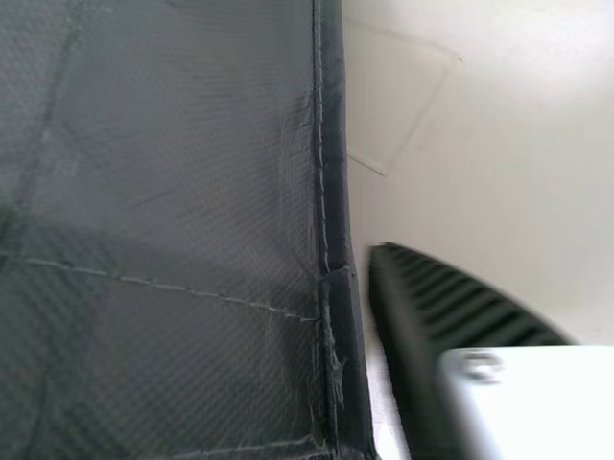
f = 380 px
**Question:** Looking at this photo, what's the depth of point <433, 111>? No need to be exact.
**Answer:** 6 in from the camera.

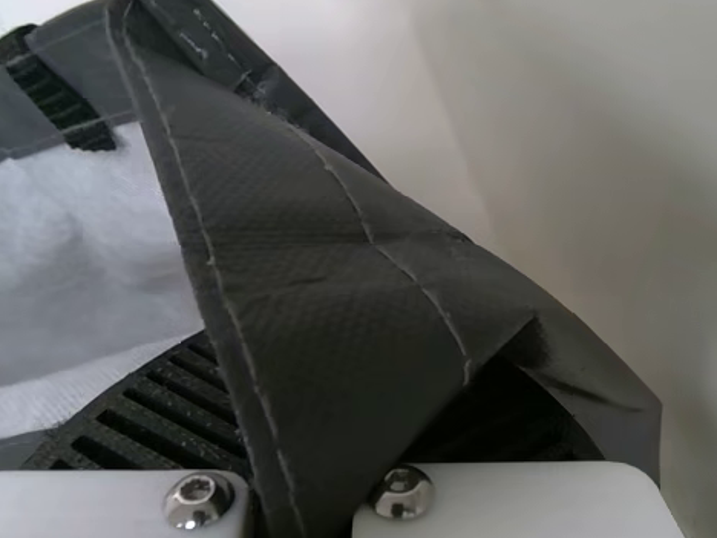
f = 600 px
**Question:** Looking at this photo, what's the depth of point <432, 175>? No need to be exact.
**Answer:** 14 in from the camera.

